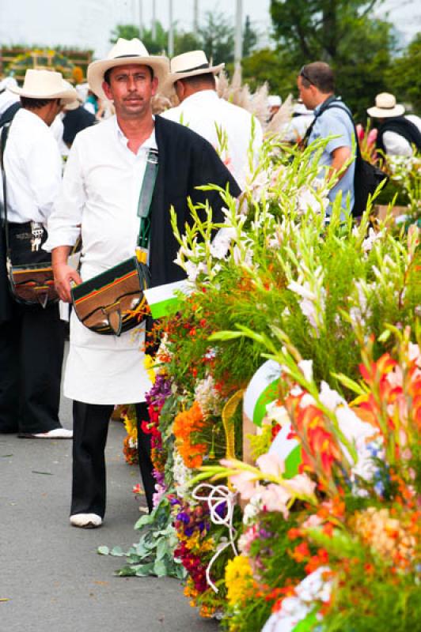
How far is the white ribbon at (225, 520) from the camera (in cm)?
630.5
